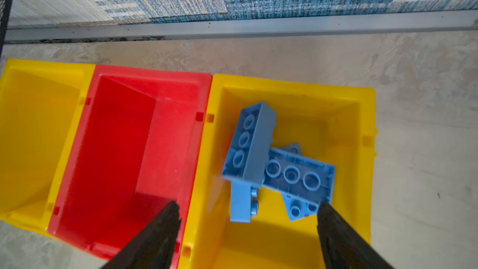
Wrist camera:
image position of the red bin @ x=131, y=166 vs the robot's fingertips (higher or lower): Higher.
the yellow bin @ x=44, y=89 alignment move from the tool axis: Left by 25 cm, then up by 2 cm.
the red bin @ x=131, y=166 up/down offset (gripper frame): Down by 6 cm.
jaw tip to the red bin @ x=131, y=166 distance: 18 cm.
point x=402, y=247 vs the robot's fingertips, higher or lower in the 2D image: Lower.
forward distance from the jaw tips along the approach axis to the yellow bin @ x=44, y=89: 15 cm.
